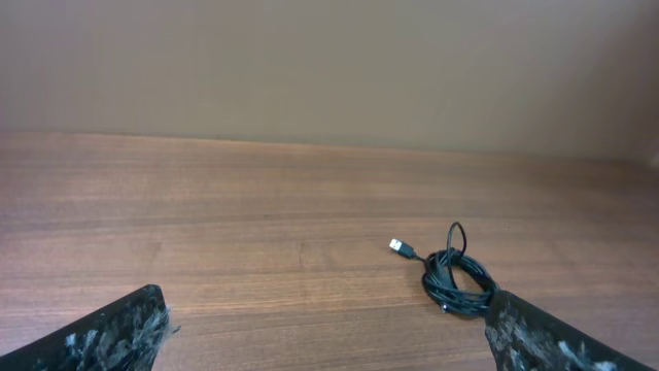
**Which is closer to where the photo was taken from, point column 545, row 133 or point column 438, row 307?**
Point column 438, row 307

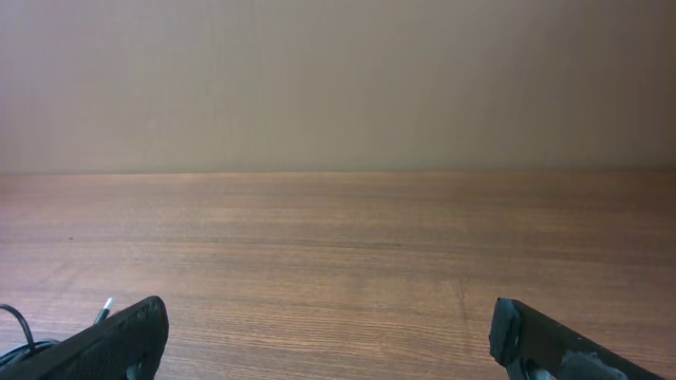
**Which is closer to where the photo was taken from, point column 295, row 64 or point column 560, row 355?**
Point column 560, row 355

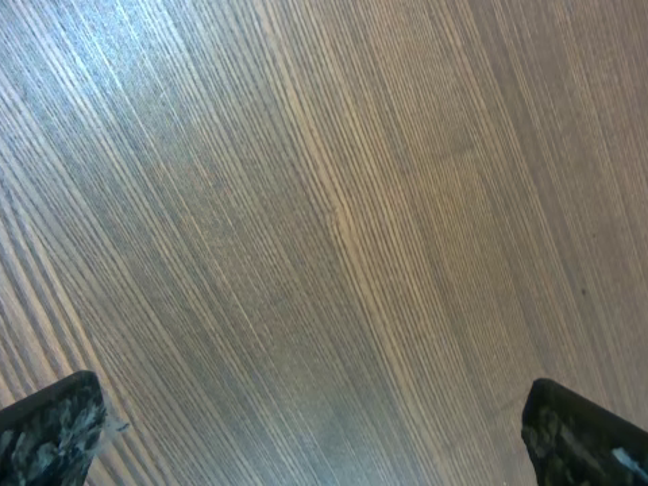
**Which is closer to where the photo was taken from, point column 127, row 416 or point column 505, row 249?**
Point column 127, row 416

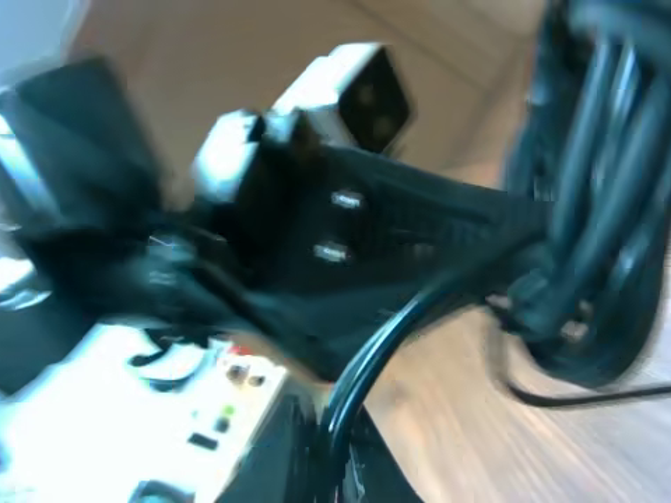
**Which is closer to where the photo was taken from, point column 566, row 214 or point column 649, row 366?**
Point column 566, row 214

